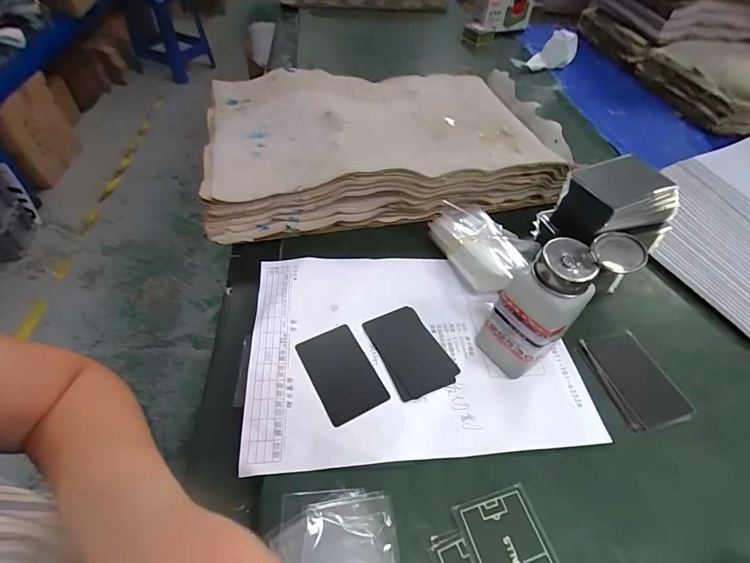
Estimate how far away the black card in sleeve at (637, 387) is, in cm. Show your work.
Endpoints: (599, 335), (669, 425)
Physical size ≈ 10.8 cm
Size in pixels = √((669 - 599)² + (425 - 335)²) = 114 px
Focal length ≈ 380 px
Depth = focal length · physical size / size in pixels = 380 · 10.8 / 114 = 36.0 cm
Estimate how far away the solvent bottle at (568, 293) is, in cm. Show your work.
Endpoints: (492, 363), (631, 235)
Physical size ≈ 15.6 cm
Size in pixels = √((631 - 492)² + (363 - 235)²) = 189 px
Depth = focal length · physical size / size in pixels = 380 · 15.6 / 189 = 31.4 cm
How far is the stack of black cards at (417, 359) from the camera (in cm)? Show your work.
Endpoints: (390, 311), (433, 392)
Physical size ≈ 8.5 cm
Size in pixels = √((433 - 390)² + (392 - 311)²) = 92 px
Depth = focal length · physical size / size in pixels = 380 · 8.5 / 92 = 35.1 cm
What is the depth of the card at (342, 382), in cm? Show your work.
Endpoints: (322, 333), (363, 414)
Physical size ≈ 8.0 cm
Size in pixels = √((363 - 322)² + (414 - 333)²) = 91 px
Depth = focal length · physical size / size in pixels = 380 · 8.0 / 91 = 33.4 cm
